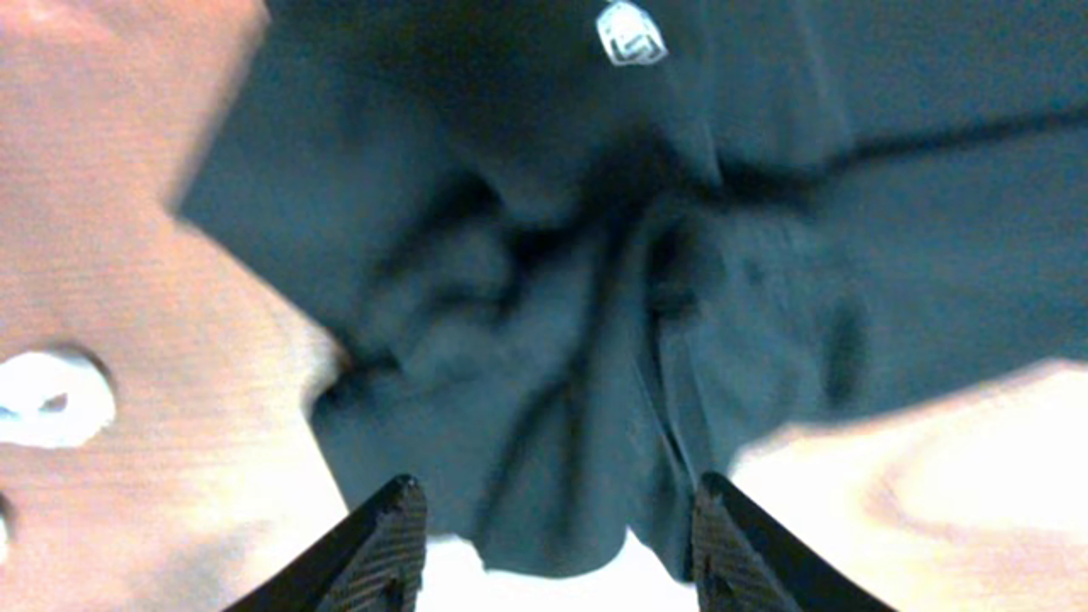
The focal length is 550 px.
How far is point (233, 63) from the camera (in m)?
0.197
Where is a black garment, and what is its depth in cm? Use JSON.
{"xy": [633, 262], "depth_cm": 21.0}
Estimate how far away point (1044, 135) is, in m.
0.229
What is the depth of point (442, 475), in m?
0.219
